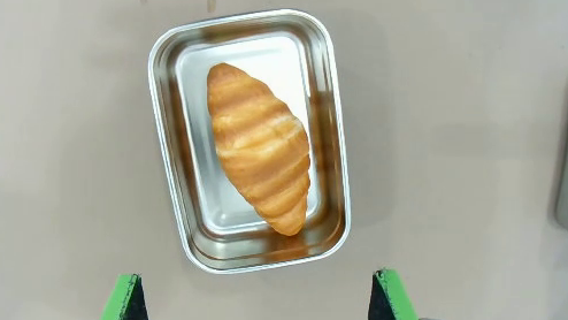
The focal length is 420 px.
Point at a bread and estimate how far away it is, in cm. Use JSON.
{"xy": [262, 147], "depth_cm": 29.6}
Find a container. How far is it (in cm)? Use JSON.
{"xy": [283, 47], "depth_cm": 31.9}
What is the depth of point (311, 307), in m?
0.38
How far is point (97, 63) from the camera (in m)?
0.32
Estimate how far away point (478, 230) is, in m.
0.37
